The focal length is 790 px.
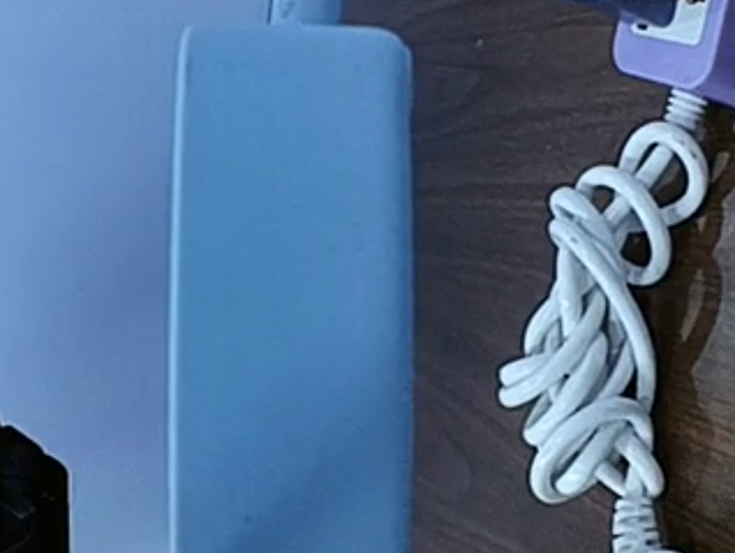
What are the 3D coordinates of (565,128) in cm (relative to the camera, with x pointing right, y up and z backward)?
(8.7, 6.3, -33.1)

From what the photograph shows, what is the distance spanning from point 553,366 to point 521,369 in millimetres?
15

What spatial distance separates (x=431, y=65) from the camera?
1.461ft

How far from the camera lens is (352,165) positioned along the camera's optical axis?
0.282ft

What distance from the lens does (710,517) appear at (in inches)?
9.46

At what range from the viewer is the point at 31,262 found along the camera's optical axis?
731mm

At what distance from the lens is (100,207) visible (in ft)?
2.472

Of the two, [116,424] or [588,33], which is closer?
[588,33]

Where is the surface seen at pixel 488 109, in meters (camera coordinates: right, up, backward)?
(0.062, 0.083, -0.388)

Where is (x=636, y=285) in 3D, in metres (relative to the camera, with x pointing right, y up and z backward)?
(0.100, -0.004, -0.279)

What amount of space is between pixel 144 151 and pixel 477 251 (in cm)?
48.3

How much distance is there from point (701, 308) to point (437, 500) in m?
0.193

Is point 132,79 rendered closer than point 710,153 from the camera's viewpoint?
No

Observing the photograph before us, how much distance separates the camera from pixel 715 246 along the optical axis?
0.252 m

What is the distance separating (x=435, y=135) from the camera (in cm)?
43.6

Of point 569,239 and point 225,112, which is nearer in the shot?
point 225,112

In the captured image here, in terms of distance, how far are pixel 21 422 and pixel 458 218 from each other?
1.820 ft

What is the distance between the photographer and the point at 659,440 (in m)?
0.267

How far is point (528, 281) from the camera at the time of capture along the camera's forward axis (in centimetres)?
34.9

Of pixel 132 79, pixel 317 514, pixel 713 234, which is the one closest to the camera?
pixel 317 514

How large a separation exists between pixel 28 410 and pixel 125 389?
105mm

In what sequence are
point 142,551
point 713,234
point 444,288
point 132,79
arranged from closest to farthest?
point 713,234 < point 444,288 < point 132,79 < point 142,551

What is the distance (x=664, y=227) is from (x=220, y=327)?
20.9cm
